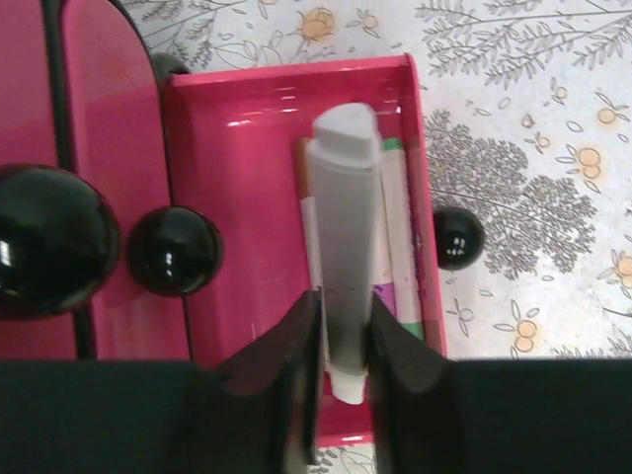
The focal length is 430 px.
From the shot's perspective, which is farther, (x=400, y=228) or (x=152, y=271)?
(x=400, y=228)

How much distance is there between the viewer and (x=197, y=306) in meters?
0.223

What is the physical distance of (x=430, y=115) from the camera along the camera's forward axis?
0.227 m

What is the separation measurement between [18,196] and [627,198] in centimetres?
25.1

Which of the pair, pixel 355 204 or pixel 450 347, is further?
pixel 450 347

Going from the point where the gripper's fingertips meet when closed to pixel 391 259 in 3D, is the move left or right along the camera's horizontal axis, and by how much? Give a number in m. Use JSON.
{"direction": "right", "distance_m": 0.028}

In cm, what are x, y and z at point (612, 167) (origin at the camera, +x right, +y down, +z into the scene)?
(15.6, -3.7, 21.0)

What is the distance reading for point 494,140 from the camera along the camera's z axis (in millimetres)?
221

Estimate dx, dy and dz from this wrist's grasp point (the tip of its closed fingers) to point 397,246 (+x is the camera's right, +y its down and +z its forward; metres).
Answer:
(0.031, -0.016, 0.058)

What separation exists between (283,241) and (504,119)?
0.134 metres

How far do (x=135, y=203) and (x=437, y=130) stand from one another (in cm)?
15.5

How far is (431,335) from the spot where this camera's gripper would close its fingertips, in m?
0.064

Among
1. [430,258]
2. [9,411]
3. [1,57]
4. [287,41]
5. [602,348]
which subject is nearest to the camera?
[9,411]

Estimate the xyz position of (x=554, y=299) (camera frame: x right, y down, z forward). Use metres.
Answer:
(0.124, 0.033, 0.210)

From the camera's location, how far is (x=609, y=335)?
20.5 centimetres

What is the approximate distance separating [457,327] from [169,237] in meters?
0.152

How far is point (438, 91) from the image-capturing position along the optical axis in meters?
0.227

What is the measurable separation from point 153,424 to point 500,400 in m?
0.026

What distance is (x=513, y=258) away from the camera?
8.46 inches

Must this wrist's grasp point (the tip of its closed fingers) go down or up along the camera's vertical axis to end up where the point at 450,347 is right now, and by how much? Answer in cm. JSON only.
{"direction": "down", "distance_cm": 3.7}

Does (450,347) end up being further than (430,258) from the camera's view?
Yes

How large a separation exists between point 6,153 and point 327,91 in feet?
0.473

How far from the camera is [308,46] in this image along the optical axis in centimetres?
24.0

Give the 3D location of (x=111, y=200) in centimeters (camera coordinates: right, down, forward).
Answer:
(-6.3, -1.1, 13.6)

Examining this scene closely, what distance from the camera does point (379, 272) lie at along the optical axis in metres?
0.207

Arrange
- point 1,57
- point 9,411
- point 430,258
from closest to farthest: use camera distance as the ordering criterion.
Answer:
1. point 9,411
2. point 1,57
3. point 430,258

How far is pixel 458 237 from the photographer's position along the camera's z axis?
0.188 meters
